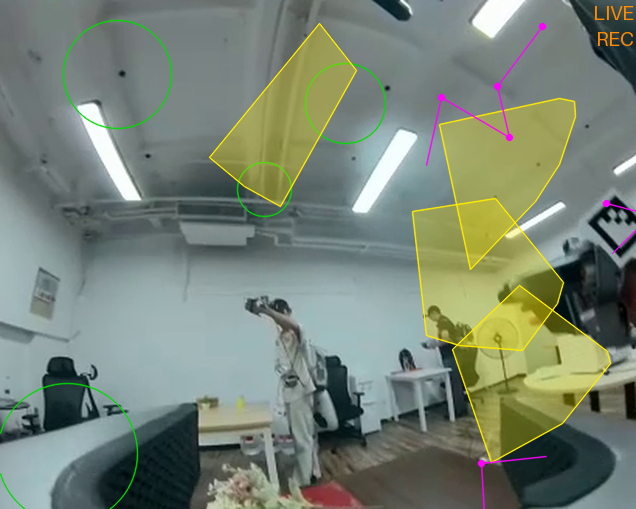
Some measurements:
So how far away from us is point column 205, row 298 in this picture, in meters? 3.34 meters
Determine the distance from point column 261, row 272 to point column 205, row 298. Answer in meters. 0.91 meters
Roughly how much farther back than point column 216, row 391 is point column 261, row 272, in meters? 0.76 meters
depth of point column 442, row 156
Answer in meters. 3.13 meters
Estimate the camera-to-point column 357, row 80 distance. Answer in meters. 2.25 meters
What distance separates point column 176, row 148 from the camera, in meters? 2.88 meters
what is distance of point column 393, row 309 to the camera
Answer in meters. 3.76 meters
